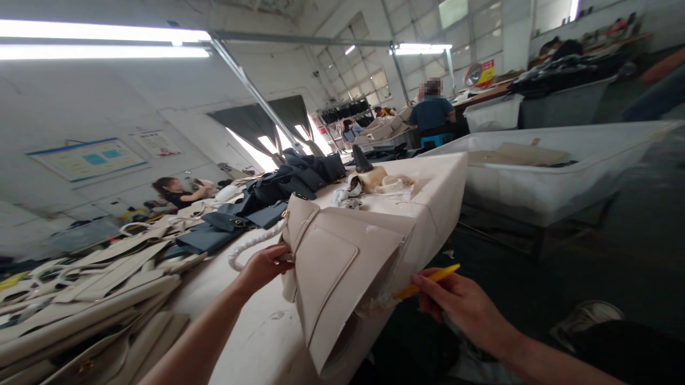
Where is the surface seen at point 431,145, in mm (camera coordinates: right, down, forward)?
(1343, -1029, 2675)

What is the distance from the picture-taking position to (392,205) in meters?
0.549

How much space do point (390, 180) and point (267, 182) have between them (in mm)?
684

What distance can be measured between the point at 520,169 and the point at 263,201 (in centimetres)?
120.0

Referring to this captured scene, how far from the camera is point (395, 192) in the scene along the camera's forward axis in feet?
2.000

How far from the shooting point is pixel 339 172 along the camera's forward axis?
40.30 inches

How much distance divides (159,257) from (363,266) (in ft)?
3.796

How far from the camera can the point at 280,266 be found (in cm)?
32.0

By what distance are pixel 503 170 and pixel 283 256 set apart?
0.866m

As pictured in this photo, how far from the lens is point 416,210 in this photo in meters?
0.476

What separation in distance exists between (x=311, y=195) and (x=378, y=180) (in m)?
0.433

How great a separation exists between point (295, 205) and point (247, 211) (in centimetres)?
75.7

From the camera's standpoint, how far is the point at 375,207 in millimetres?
572

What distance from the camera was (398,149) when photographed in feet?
4.495

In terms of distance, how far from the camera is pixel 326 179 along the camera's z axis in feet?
3.579

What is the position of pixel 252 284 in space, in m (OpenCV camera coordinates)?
(-0.151, 0.195, 0.276)

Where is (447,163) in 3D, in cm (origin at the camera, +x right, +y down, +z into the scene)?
(40.6, -16.3, 68.2)

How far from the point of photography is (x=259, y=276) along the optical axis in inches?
11.22
